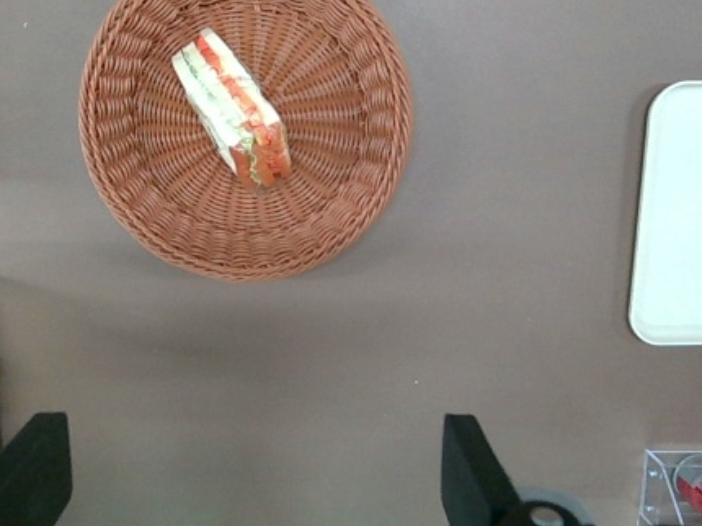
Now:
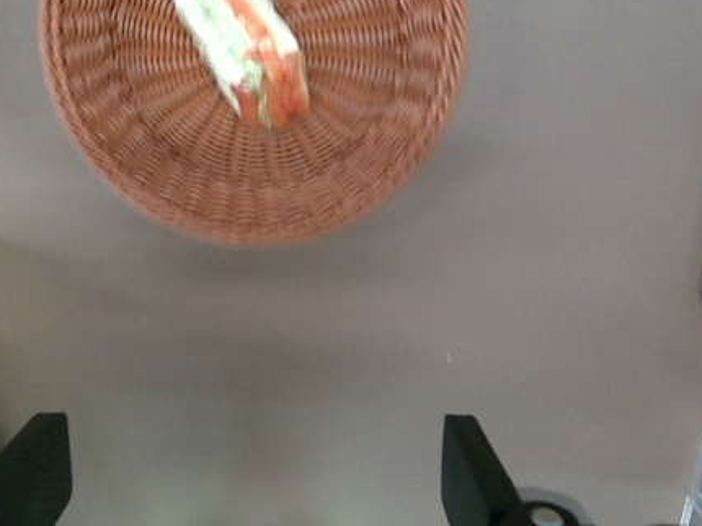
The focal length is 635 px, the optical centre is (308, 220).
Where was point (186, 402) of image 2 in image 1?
[189, 430]
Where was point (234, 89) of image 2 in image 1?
[231, 151]
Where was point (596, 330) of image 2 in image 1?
[541, 356]
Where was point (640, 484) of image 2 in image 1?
[594, 499]
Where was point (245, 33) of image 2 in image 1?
[240, 110]
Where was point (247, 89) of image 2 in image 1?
[241, 152]
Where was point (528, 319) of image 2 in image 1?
[482, 347]
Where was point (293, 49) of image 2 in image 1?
[277, 122]
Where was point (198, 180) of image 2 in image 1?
[201, 232]
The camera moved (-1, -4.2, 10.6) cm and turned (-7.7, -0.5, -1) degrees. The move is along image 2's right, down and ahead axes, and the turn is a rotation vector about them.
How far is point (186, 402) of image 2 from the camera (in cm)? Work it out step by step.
Same point in image 1: (189, 430)
Lens distortion: small
Corrected for the turn = (189, 430) rotated by (7.7, 0.5, 1) degrees = (196, 337)
Disparity in y = 337 - 402 = -65 px
Pixels from centre = 337 - 220 = 117 px
Depth = (focal length · move down - pixels from centre · move ahead) / disparity = (635 · (-4.2) - 117 · 10.6) / (-65) = (-2667 - 1240.2) / (-65) = -3907.2 / (-65) = 60.1 cm
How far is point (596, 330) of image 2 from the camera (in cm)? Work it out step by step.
Same point in image 1: (541, 356)
Lens distortion: small
Corrected for the turn = (541, 356) rotated by (7.7, 0.5, 1) degrees = (541, 273)
Disparity in y = 273 - 330 = -57 px
Pixels from centre = 273 - 220 = 53 px
Depth = (focal length · move down - pixels from centre · move ahead) / disparity = (635 · (-4.2) - 53 · 10.6) / (-57) = (-2667 - 561.8) / (-57) = -3228.8 / (-57) = 56.6 cm
